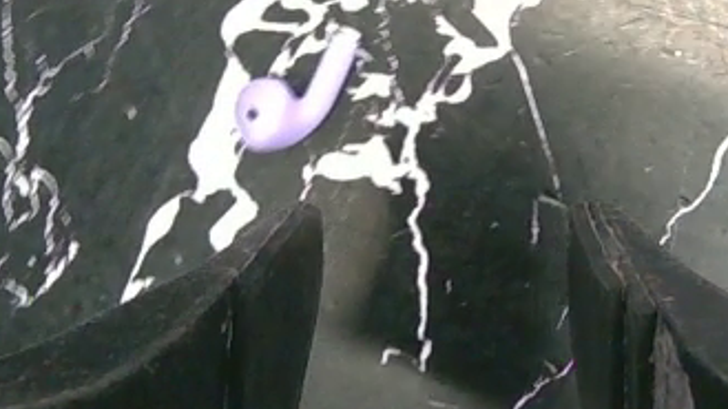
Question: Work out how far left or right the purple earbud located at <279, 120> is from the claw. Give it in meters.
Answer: 0.036 m left

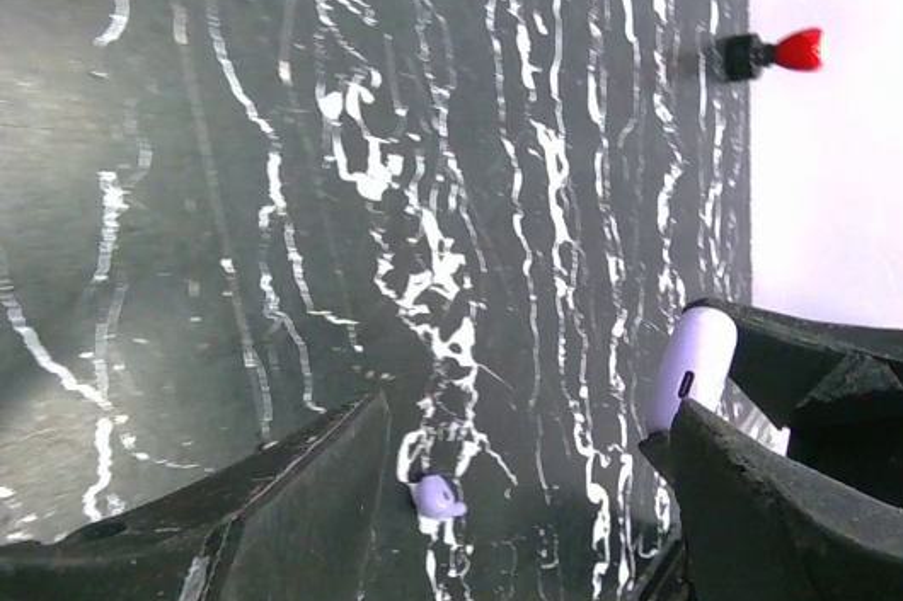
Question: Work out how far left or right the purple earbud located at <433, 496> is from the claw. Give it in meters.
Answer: 0.038 m left

